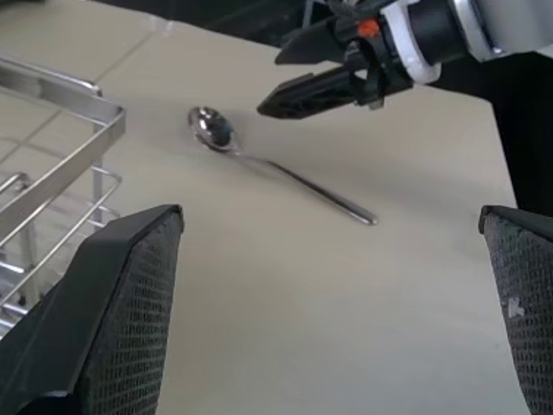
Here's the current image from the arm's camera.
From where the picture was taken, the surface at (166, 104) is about 20.7 inches away.
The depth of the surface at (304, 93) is 15.8 inches.
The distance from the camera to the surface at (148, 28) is 26.6 inches.
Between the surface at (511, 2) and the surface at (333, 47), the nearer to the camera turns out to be the surface at (511, 2).
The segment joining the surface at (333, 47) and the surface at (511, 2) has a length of 4.6 inches.
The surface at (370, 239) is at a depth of 16.7 inches.
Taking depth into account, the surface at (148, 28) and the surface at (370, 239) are 16.0 inches apart.
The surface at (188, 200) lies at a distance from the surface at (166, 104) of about 5.6 inches.
